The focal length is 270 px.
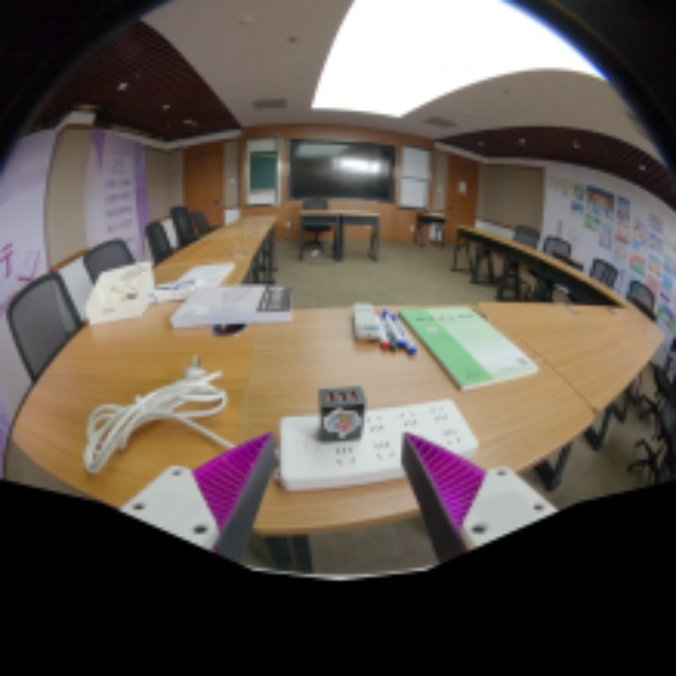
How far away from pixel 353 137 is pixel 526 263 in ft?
14.195

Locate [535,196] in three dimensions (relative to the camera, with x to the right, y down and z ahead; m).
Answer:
(4.162, -2.983, 3.876)

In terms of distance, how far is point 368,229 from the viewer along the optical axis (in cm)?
535.8

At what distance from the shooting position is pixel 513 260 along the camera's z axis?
273.7 centimetres

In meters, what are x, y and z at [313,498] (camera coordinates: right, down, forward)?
(-0.025, 0.162, 0.237)

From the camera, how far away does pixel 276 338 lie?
20.28 inches

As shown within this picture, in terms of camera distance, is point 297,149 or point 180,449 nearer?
point 180,449

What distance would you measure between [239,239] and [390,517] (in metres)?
1.694

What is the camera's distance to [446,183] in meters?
5.361

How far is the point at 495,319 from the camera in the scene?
0.627m

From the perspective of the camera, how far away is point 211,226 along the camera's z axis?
2.962m

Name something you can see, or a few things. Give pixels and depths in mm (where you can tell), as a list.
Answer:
- white power strip (371, 439): 275 mm
- screen (338, 171): 4812 mm
- small dark charger (344, 408): 249 mm
- coiled white cable (155, 412)
- green sheet (467, 344): 497 mm
- wooden table (288, 356): 463 mm

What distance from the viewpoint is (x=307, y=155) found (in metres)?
4.543

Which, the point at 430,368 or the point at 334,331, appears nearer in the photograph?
the point at 430,368

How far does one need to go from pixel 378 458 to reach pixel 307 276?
3171mm

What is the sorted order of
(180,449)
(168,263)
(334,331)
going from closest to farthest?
1. (180,449)
2. (334,331)
3. (168,263)

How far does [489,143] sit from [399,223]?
9.635ft

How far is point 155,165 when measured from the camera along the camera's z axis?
323.9 cm
